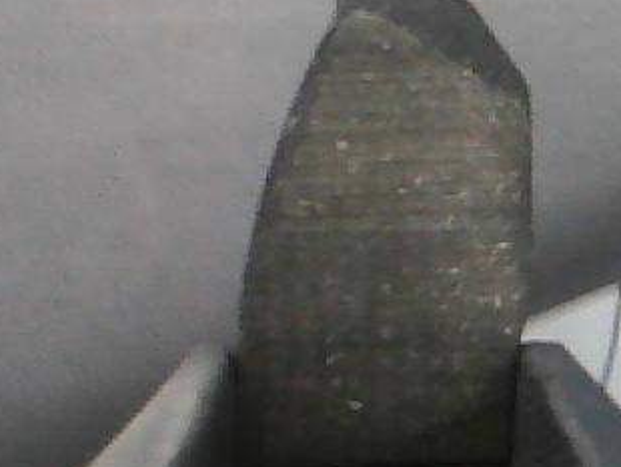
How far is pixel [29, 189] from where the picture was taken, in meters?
0.563 meters
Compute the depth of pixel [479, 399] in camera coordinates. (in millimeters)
115 millimeters
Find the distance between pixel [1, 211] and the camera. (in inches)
21.7 inches
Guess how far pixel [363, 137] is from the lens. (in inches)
4.7 inches
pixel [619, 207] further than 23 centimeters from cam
yes
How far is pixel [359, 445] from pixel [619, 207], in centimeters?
47.4 centimeters
